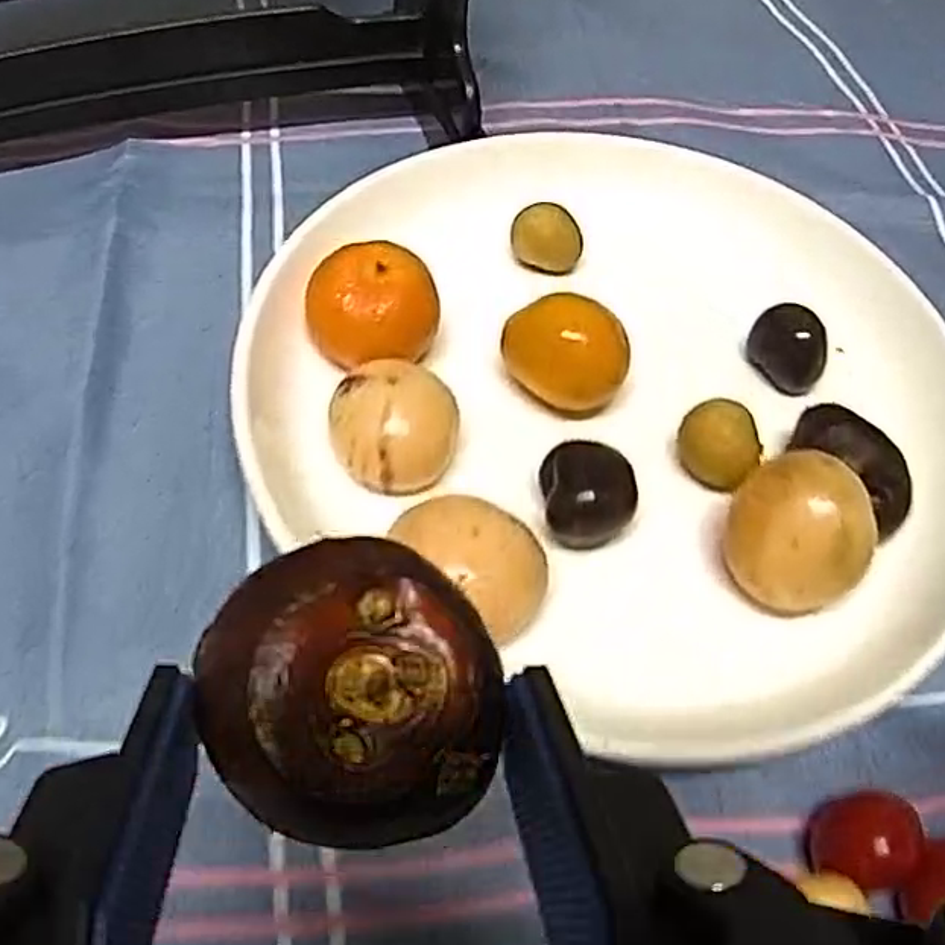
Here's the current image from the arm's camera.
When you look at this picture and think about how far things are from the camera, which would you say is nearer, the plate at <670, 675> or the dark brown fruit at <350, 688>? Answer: the dark brown fruit
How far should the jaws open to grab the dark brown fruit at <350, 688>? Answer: ~3.9 centimetres
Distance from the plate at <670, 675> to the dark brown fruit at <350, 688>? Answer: ~16.8 centimetres
